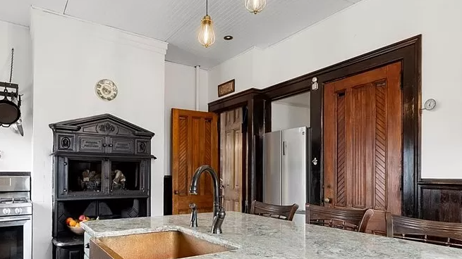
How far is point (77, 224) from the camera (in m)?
3.471
